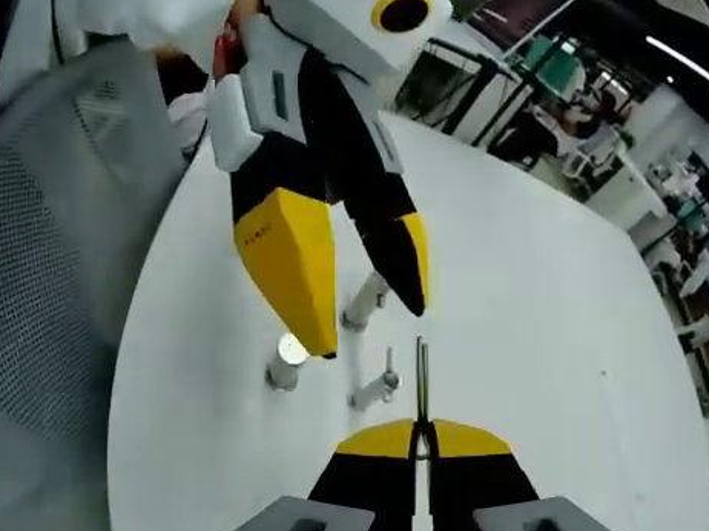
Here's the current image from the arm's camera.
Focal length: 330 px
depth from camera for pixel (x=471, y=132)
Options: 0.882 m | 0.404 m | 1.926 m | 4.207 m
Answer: 1.926 m
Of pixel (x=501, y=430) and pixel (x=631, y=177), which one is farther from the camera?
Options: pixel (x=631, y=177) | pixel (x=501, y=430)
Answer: pixel (x=631, y=177)
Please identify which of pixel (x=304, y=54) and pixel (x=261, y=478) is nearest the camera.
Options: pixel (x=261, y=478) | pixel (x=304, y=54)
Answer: pixel (x=304, y=54)
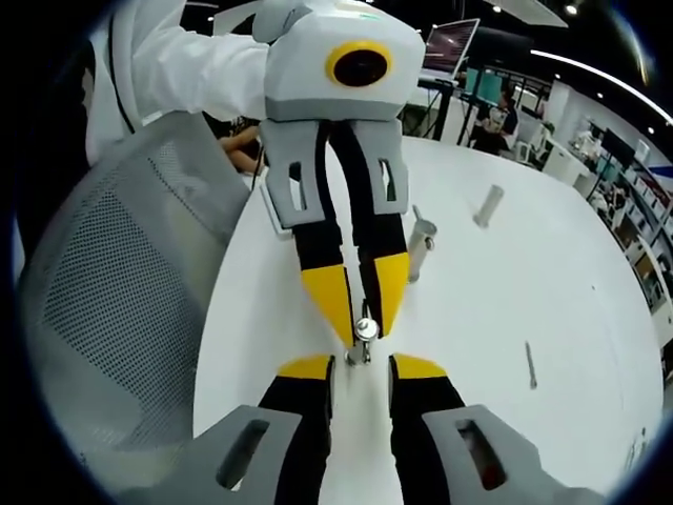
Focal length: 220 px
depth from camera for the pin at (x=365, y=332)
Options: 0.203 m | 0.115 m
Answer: 0.115 m
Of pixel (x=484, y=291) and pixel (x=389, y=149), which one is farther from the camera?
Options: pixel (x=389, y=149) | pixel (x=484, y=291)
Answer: pixel (x=484, y=291)
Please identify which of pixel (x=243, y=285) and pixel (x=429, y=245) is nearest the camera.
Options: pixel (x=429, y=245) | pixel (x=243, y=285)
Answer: pixel (x=429, y=245)
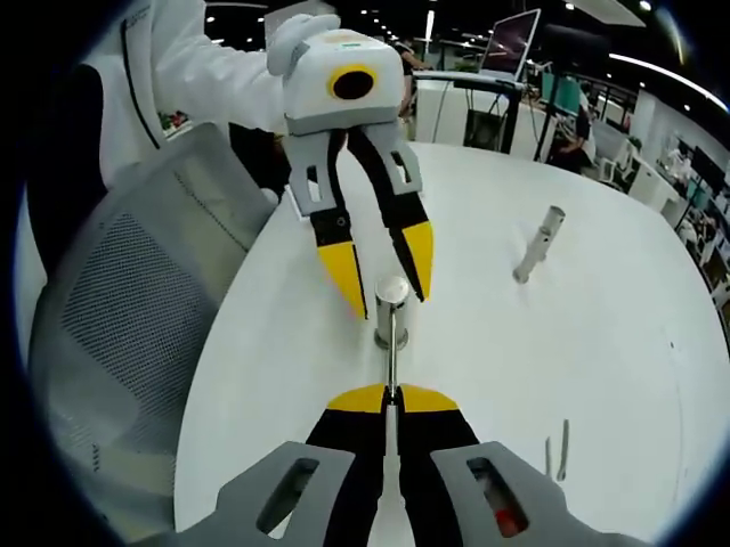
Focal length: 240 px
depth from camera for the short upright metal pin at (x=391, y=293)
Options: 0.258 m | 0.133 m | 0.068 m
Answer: 0.133 m
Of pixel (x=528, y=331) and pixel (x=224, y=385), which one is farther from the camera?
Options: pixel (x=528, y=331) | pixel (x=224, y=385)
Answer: pixel (x=528, y=331)
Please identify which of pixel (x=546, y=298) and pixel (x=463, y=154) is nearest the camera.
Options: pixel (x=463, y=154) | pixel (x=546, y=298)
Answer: pixel (x=546, y=298)
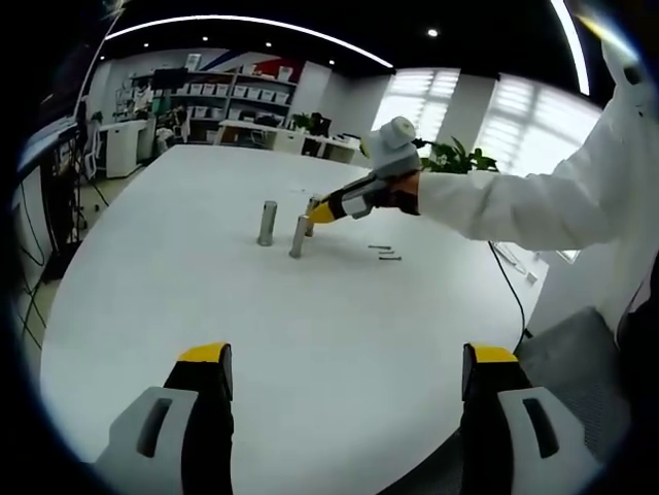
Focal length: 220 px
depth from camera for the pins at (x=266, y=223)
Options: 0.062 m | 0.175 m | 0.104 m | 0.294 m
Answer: 0.294 m
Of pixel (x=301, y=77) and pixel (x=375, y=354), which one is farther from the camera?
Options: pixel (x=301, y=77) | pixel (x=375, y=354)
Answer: pixel (x=301, y=77)
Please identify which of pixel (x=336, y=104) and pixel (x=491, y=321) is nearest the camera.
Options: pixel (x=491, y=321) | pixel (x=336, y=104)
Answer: pixel (x=491, y=321)
